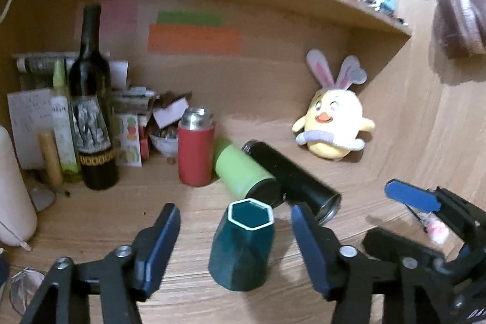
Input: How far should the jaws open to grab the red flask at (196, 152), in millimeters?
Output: 58 mm
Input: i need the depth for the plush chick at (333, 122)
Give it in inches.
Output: 19.0 in
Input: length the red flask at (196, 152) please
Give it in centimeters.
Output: 13.7 cm
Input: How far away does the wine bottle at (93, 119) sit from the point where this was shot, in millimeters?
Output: 276 mm
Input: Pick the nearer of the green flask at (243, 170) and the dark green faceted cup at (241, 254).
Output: the dark green faceted cup
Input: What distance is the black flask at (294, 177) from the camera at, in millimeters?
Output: 341 mm
